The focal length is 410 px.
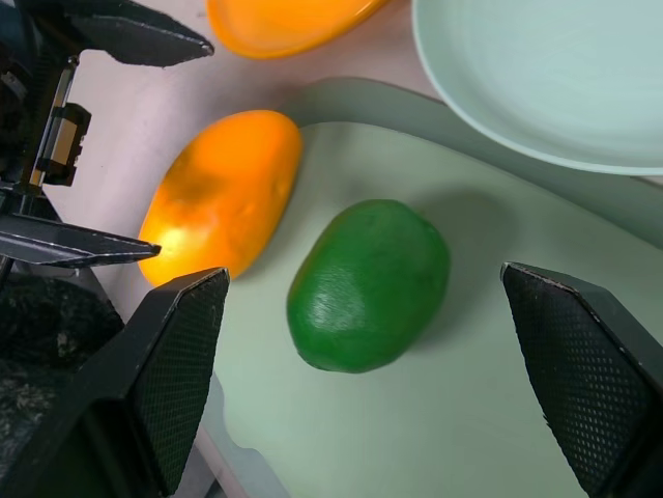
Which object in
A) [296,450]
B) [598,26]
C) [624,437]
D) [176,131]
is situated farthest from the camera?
[176,131]

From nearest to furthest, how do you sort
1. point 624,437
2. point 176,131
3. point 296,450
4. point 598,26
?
point 624,437
point 598,26
point 296,450
point 176,131

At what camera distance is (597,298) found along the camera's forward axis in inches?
2.84

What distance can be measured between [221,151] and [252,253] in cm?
5.2

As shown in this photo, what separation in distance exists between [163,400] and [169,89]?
12.24 inches

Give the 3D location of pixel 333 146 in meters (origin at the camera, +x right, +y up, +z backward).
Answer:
(0.004, 0.053, -0.215)

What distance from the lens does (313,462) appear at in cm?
19.2

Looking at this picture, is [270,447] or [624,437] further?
[270,447]

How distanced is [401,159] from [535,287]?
0.388 ft

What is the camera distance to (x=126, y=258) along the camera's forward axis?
13.3 centimetres

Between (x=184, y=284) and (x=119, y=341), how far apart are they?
20 millimetres

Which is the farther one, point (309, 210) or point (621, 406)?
point (309, 210)

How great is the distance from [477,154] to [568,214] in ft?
0.146

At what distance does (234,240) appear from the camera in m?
0.197

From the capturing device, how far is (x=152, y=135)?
0.322 metres

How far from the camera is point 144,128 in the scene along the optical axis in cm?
33.0

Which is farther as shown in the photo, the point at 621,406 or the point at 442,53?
the point at 442,53

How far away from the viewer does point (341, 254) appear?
0.486ft

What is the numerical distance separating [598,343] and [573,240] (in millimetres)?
96

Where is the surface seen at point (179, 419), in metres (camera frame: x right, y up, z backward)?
(-0.026, -0.030, -0.072)

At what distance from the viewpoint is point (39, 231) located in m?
0.131

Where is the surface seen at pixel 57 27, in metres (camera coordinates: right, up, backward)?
(-0.105, 0.087, -0.159)

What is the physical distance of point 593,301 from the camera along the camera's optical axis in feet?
0.234
